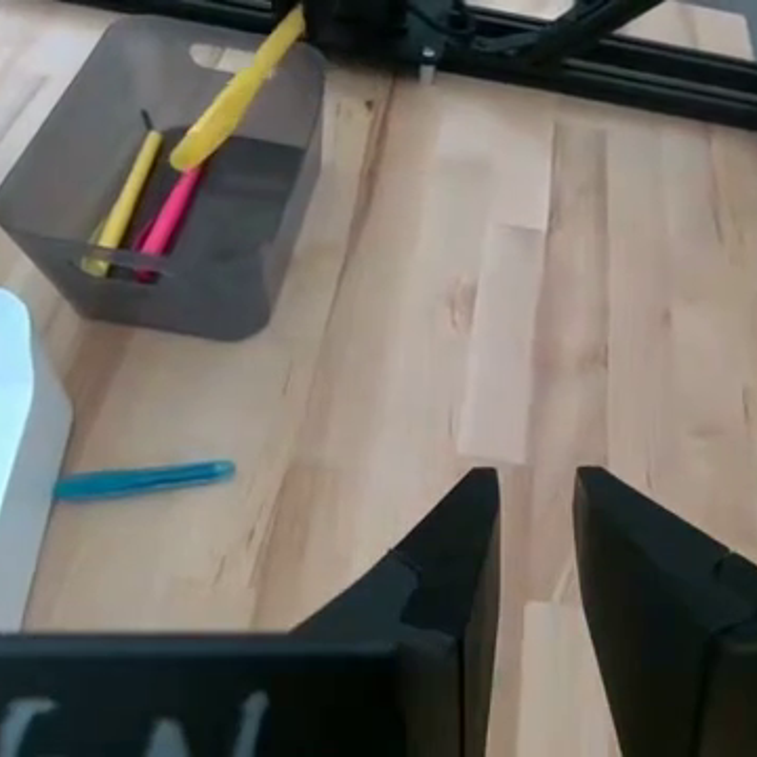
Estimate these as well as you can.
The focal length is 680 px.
How much up or down, in gripper terms, separates the jaws' aim from the yellow marker at 209,133?
1. down 2.3 inches
2. up 2.3 inches
2. up 2.3 inches
does the tool need to go right to center on the yellow marker at 209,133
1. Yes
2. No
2. No
